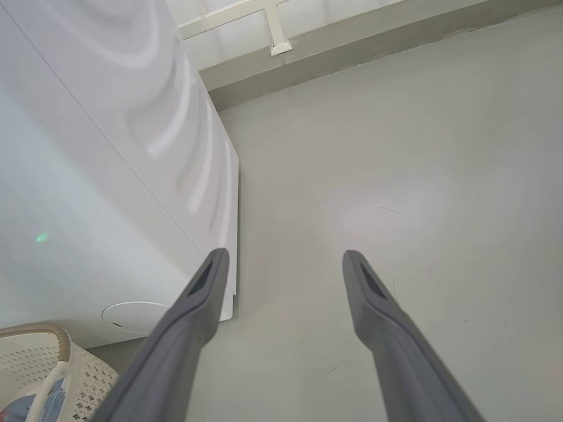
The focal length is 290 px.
The depth of the washing machine at (78, 147) is 21.2 cm.
Ranking the spot at (278, 29) and the spot at (560, 303) by depth, the farther comes out as the spot at (278, 29).
The picture puts the spot at (460, 92) at a depth of 63.2 cm.
Along the camera's viewing axis, the spot at (71, 101) is 21.5 cm out.
The depth of the spot at (328, 341) is 37.0 cm.
